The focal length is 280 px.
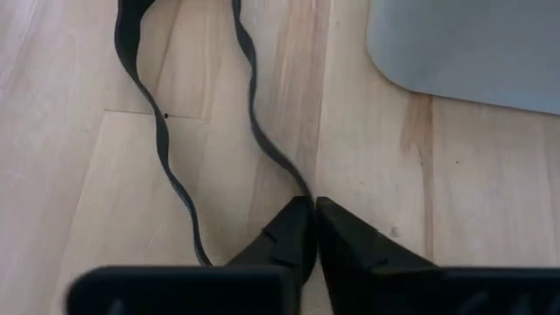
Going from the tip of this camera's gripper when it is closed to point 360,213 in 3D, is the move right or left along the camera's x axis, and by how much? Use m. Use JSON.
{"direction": "right", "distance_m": 0.019}

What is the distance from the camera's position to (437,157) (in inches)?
4.35

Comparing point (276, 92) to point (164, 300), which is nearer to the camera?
point (164, 300)

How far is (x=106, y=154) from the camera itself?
11.5 centimetres

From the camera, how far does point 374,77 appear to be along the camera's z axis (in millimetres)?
119

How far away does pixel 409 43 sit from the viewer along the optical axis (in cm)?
11.4

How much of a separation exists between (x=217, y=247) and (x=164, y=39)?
0.092 meters

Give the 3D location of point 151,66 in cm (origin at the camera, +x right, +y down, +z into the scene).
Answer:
(-5.6, -4.0, 12.2)

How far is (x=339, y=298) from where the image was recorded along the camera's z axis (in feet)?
0.252

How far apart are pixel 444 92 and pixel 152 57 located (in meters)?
0.124

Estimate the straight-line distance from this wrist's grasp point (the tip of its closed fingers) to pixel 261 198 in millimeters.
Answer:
19

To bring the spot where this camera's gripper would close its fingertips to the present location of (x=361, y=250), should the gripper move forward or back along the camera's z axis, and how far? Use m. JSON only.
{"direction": "back", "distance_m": 0.045}

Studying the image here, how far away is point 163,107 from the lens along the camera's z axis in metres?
0.118

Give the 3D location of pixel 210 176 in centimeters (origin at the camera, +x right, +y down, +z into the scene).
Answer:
(-2.8, 0.7, 11.2)

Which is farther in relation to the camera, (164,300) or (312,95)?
(312,95)

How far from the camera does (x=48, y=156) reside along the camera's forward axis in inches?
4.53

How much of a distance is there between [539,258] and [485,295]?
9.7 cm

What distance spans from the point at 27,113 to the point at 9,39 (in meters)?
0.038

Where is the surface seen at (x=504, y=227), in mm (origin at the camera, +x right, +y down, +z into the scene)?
(84, 26, 105)

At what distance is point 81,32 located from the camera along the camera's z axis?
12.7 centimetres

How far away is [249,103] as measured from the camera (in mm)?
115

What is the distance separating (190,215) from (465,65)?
12.3 cm

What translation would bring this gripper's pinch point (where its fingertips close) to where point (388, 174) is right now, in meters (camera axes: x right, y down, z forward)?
(0.031, -0.012, 0.000)

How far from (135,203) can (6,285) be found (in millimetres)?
55

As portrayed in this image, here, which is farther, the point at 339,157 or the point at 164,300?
the point at 339,157
